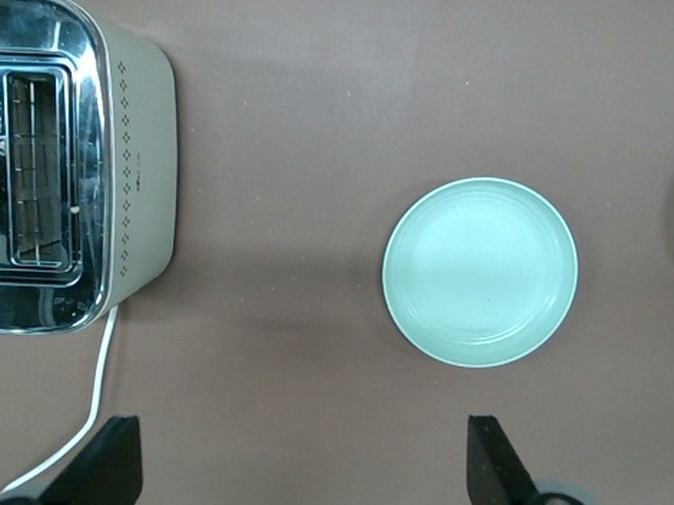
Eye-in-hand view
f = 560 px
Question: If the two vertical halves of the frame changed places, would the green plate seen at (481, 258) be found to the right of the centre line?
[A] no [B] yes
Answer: [A]

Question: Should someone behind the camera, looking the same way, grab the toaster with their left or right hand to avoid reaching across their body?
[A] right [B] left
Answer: [B]

